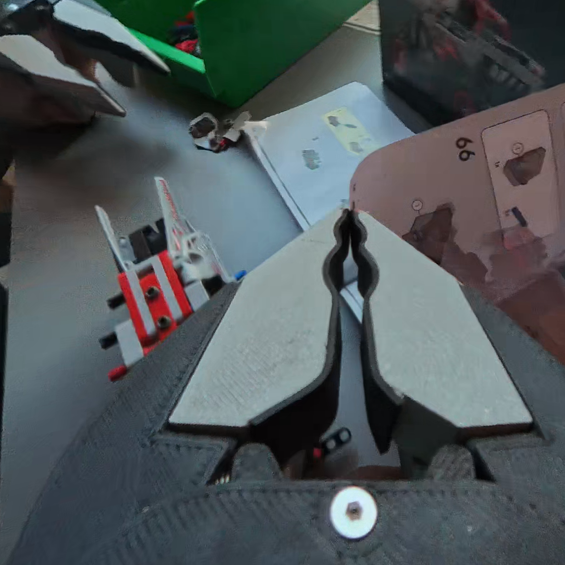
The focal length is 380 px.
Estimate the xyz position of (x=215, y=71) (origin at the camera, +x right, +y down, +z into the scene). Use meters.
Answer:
(-0.055, -0.188, 0.340)

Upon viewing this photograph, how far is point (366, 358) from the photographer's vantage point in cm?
7.7

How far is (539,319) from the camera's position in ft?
0.69

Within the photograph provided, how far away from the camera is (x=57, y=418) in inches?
10.93

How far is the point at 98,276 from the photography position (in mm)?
325

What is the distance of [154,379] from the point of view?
0.08 metres

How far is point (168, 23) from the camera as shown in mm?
475

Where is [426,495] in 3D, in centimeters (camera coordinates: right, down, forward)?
(2.0, 2.8, 5.2)

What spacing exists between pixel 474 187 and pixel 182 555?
0.472 feet

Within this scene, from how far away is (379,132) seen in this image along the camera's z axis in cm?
31.6

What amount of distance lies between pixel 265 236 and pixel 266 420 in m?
0.24

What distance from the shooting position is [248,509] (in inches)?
2.14

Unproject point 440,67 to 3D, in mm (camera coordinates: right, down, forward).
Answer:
(119, -161, 255)

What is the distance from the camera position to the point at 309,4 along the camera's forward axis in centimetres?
36.2
